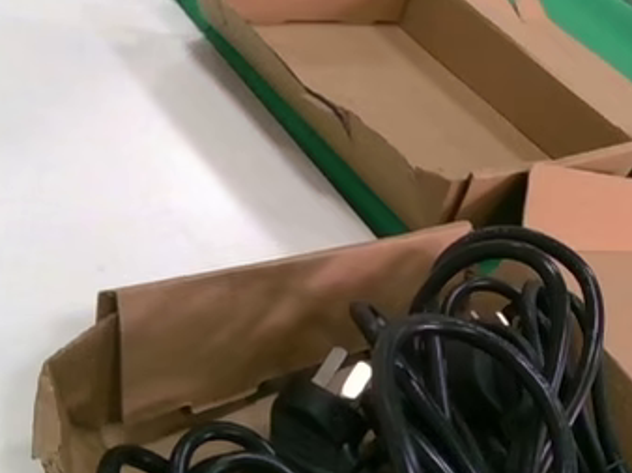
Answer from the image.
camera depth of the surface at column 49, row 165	38.1 cm
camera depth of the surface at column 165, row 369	26.1 cm
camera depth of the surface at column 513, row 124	53.9 cm
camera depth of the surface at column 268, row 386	29.7 cm
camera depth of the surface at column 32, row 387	28.8 cm
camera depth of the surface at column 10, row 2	48.0 cm
